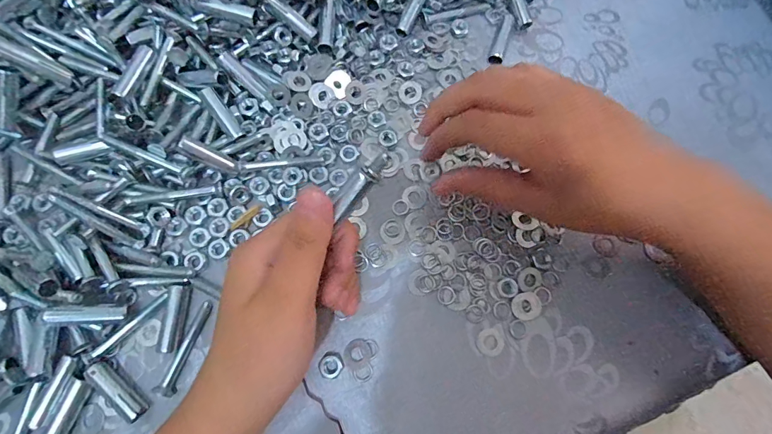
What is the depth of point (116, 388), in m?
0.228
